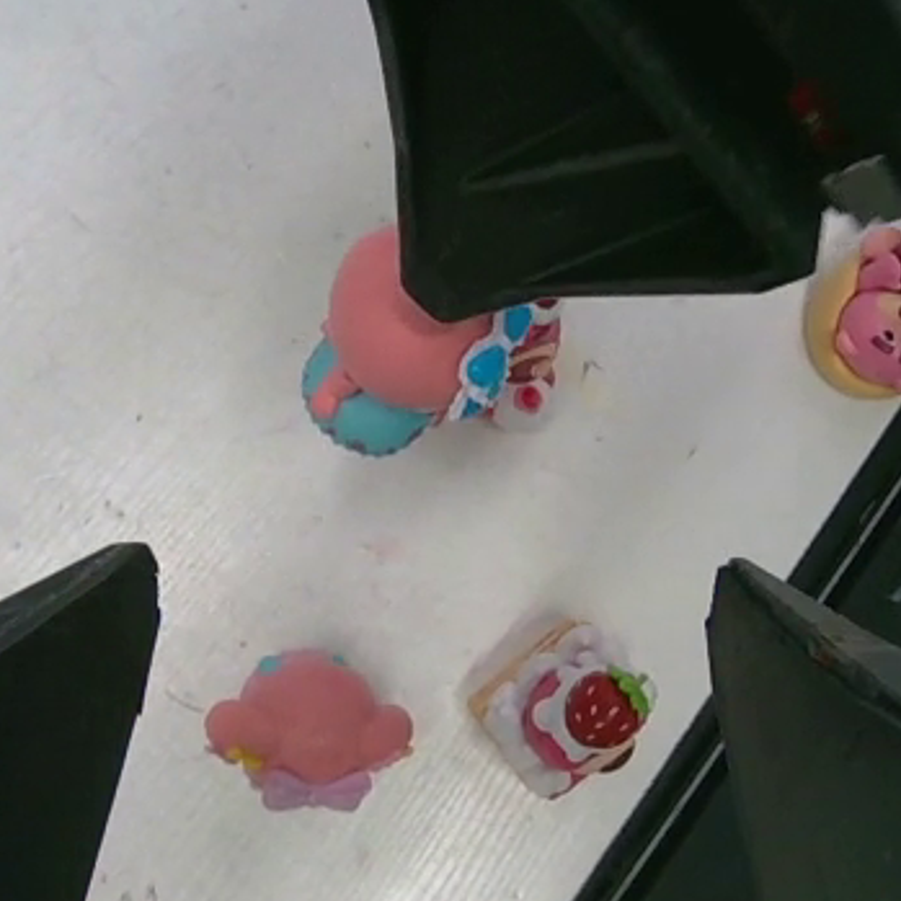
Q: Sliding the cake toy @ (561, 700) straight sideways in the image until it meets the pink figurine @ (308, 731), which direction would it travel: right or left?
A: left
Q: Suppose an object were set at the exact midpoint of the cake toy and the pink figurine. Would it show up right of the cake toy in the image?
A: no
